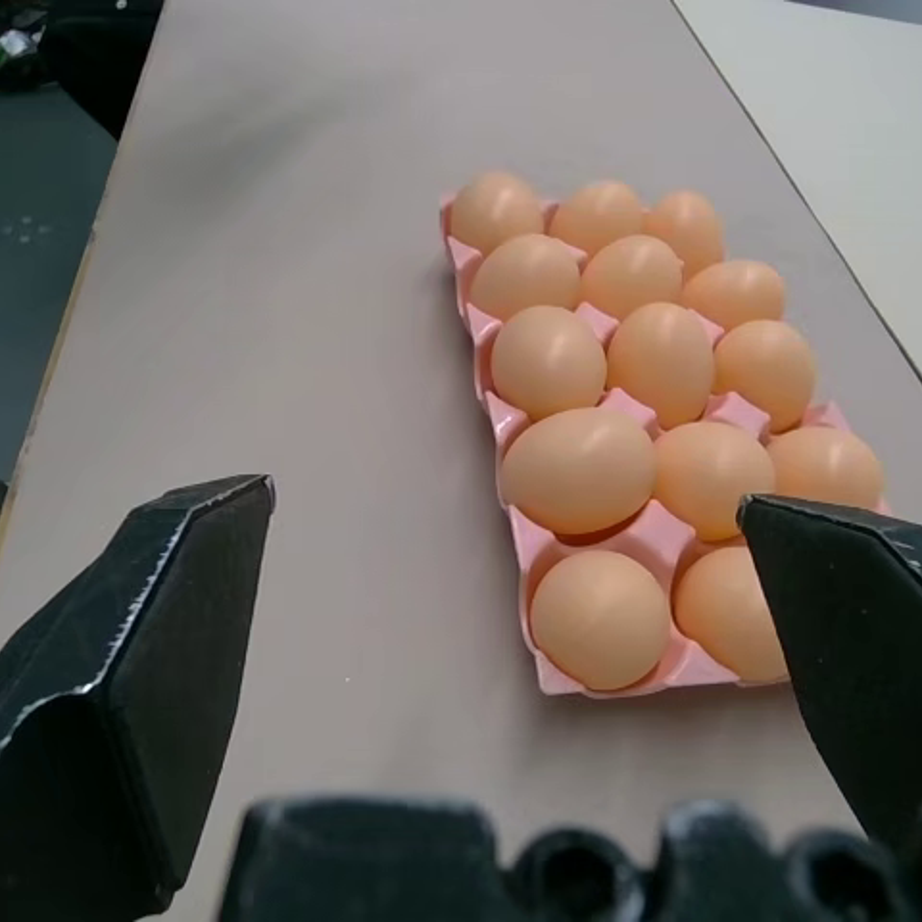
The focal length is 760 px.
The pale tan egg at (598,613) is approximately 38 millimeters in width.
